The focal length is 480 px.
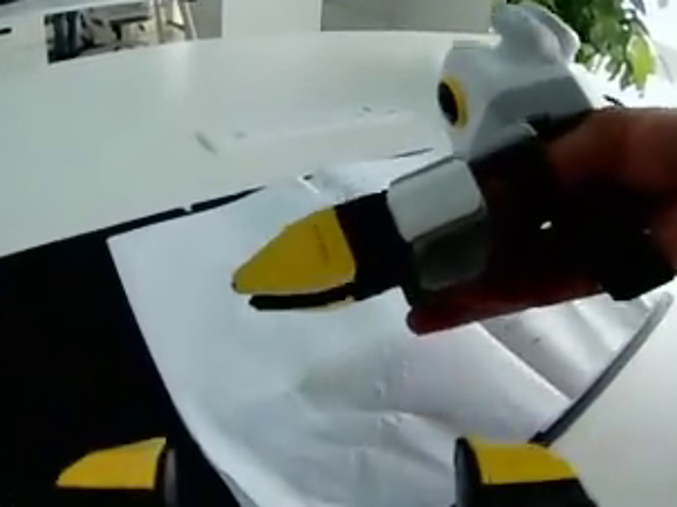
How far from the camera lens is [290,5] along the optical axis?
2.740 meters

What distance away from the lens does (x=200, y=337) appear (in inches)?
10.86

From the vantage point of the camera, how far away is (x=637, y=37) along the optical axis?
0.719 meters

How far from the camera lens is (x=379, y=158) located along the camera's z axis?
51.2cm

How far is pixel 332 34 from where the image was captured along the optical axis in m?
1.112

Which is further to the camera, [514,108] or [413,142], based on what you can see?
[413,142]

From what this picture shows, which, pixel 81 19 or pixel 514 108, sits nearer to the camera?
pixel 514 108

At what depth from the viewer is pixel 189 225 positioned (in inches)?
14.55

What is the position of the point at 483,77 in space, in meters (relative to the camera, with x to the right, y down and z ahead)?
(0.069, -0.082, 0.204)

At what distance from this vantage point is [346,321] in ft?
0.969

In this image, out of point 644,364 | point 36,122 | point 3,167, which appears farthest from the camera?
point 36,122

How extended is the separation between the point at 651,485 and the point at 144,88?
0.773m

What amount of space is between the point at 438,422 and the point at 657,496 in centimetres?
14.6

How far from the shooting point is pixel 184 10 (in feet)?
7.492

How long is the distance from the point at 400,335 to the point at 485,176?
13.6 centimetres

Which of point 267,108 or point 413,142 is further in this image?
point 267,108

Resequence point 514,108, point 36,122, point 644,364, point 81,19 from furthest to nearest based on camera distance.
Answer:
point 81,19 > point 36,122 > point 644,364 > point 514,108

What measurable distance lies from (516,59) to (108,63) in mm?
847

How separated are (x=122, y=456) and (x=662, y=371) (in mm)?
343

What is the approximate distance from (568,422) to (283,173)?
0.338 meters

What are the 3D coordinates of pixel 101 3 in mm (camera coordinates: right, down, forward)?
(-1164, -1229, 1888)

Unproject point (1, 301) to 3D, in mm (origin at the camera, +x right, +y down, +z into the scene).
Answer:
(-239, 38, 273)

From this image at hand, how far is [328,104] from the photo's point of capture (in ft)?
2.116
